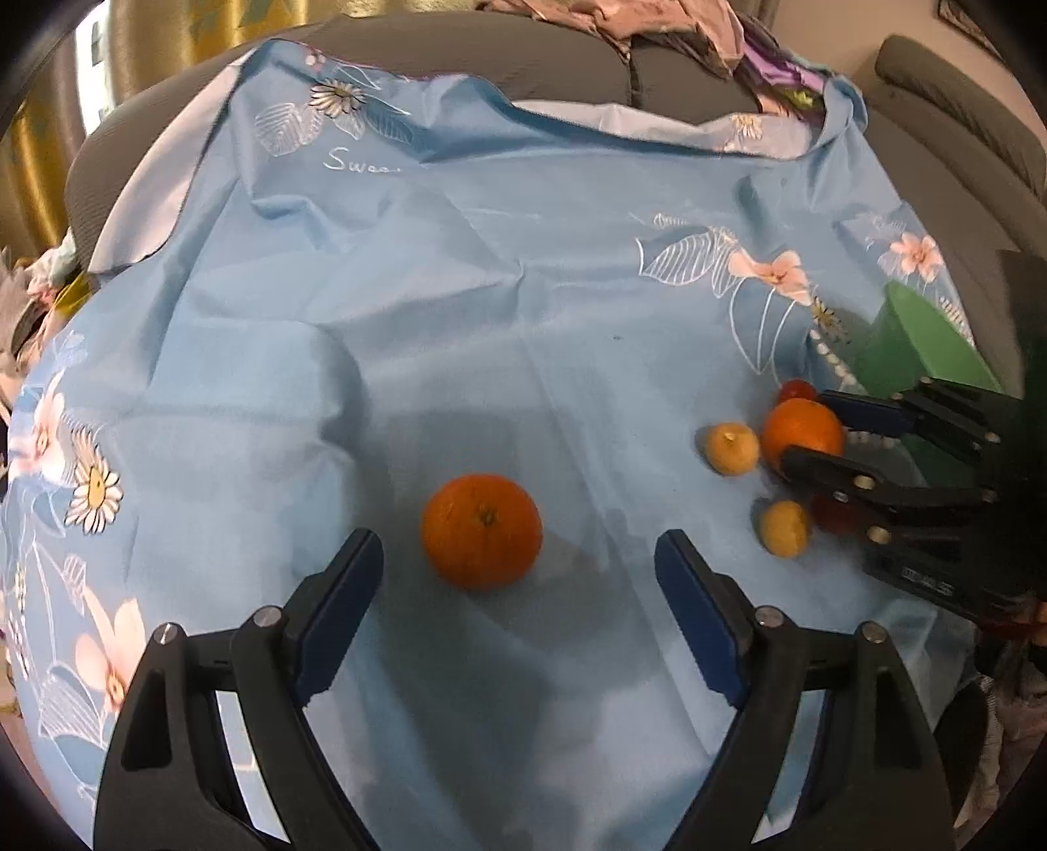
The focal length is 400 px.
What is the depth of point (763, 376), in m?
0.224
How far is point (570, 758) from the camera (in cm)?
10.7
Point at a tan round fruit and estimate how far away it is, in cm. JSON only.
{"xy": [732, 444], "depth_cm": 16.7}
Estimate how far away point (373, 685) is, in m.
0.113
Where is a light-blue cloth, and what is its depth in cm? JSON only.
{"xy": [398, 290], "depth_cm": 18.2}
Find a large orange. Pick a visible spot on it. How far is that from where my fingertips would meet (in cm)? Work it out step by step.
Where the fingertips would meet: pixel (524, 531), depth ≈ 13.1 cm
Large orange: pixel (481, 524), depth ≈ 12.3 cm
Forward = object depth - fingertip depth = 12.3 - 13.1 = -0.8 cm
Right of the fingertips ≈ -1.3 cm
Down from the fingertips ≈ -0.4 cm
Straight-line distance = √(forward² + right² + down²) = √((-0.8)² + (-1.3)² + (-0.4)²) = 1.6 cm
